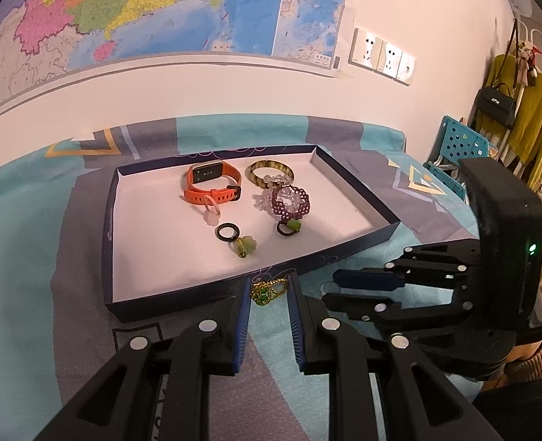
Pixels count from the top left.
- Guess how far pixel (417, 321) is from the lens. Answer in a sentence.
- I'd say 11.0 centimeters.
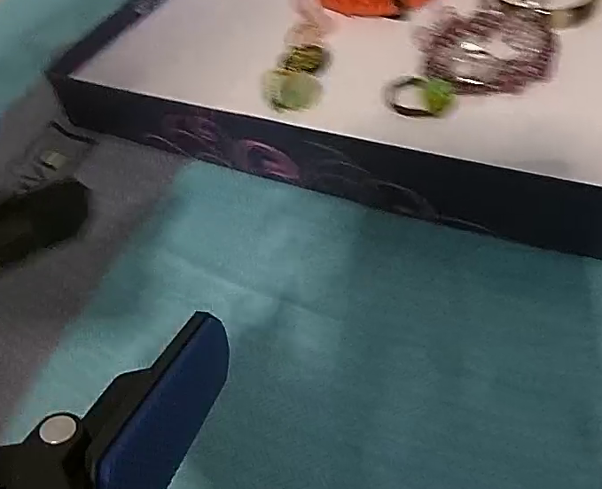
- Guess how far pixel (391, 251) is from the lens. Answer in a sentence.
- I'd say 16.8 centimeters.
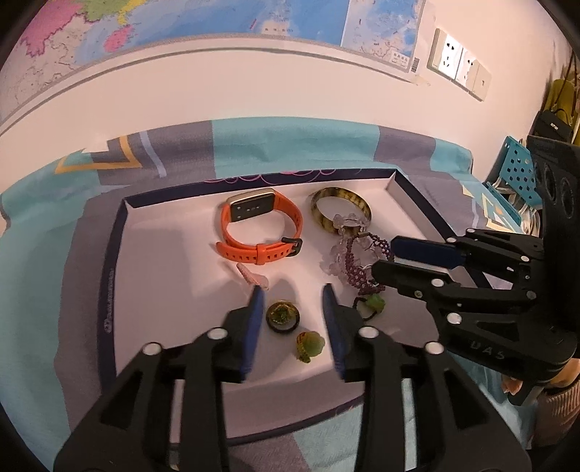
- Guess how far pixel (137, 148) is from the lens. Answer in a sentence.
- I'd say 20.9 centimeters.
